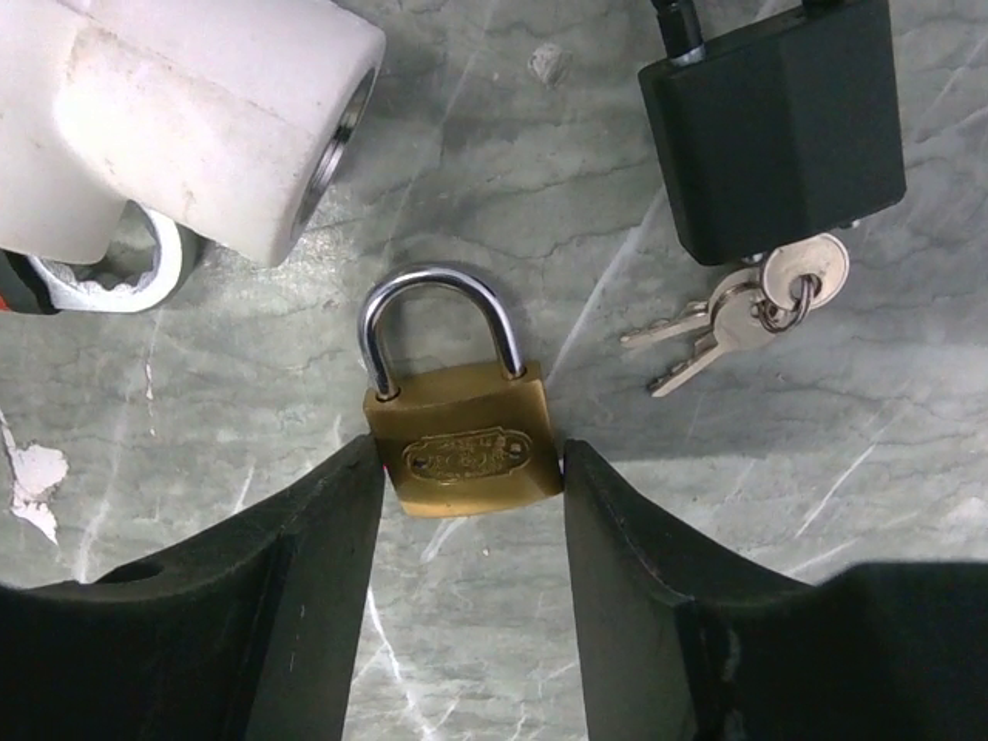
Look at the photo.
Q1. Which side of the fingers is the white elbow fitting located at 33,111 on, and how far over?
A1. left by 5.0 cm

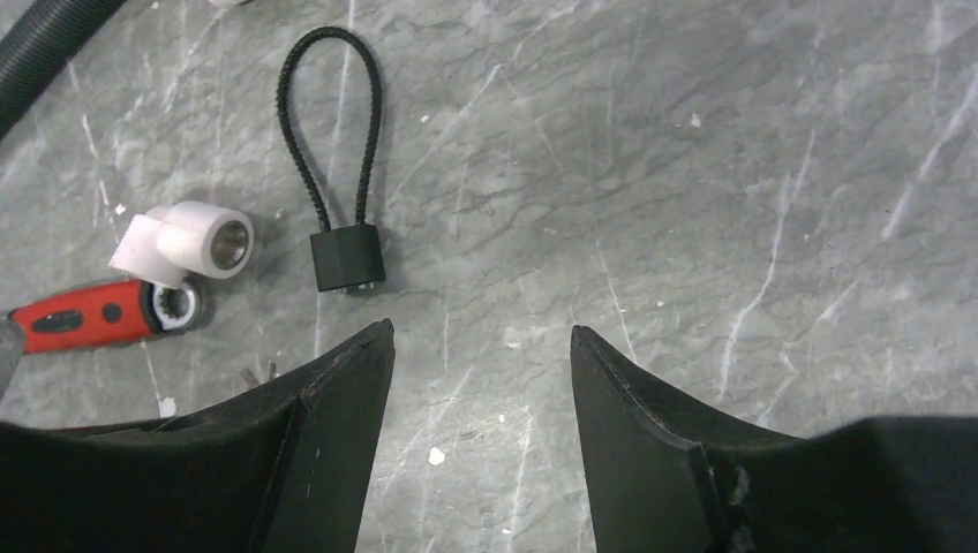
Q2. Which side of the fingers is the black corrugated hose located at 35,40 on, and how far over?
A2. left by 26.1 cm

